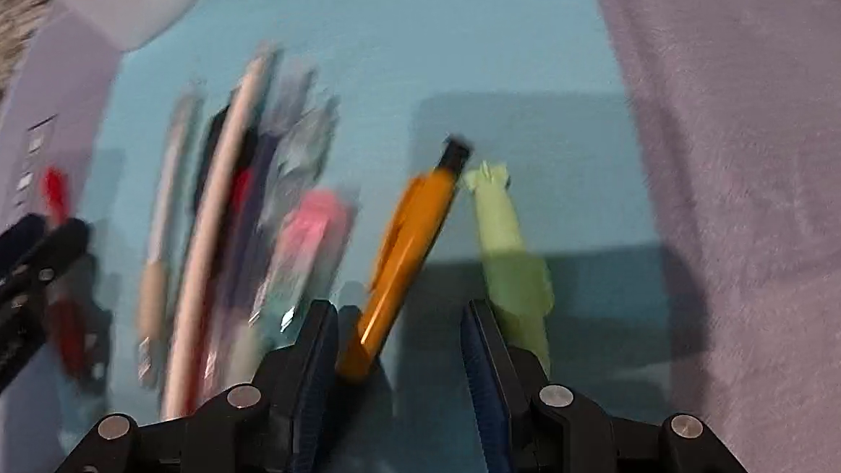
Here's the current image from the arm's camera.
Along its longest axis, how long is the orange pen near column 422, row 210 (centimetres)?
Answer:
about 8.4 centimetres
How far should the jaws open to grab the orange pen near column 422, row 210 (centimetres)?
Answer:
about 1.4 centimetres
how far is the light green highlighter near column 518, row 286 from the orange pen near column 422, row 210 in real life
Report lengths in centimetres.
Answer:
about 3.7 centimetres
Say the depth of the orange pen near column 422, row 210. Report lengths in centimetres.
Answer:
about 13.5 centimetres
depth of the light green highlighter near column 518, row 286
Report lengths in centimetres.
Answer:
about 11.8 centimetres
